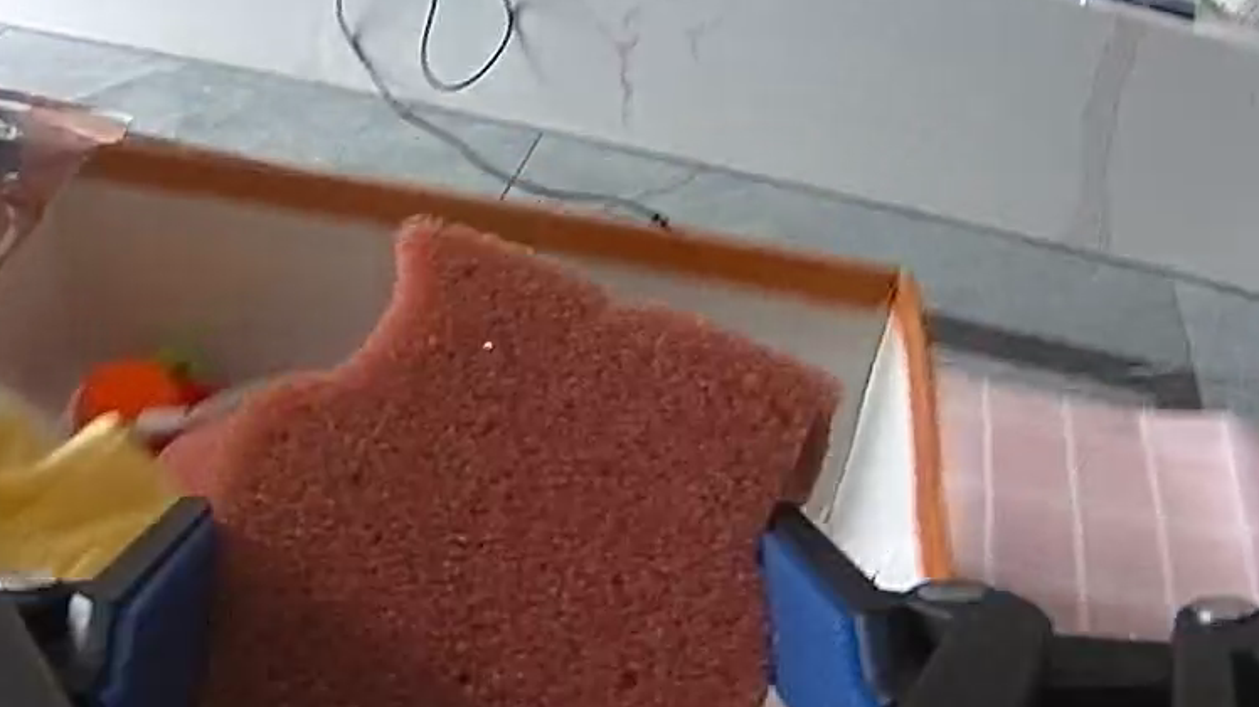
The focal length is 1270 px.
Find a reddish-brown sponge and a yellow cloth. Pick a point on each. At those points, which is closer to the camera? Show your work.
Reddish-brown sponge: pixel (494, 510), depth ≈ 13.0 cm
Yellow cloth: pixel (22, 460), depth ≈ 33.4 cm
Compare the depths: 13.0 < 33.4
Closer: reddish-brown sponge
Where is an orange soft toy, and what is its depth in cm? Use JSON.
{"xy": [140, 384], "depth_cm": 43.0}
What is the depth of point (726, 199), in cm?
144.5
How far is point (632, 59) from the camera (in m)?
1.460
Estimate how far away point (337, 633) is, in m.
0.123
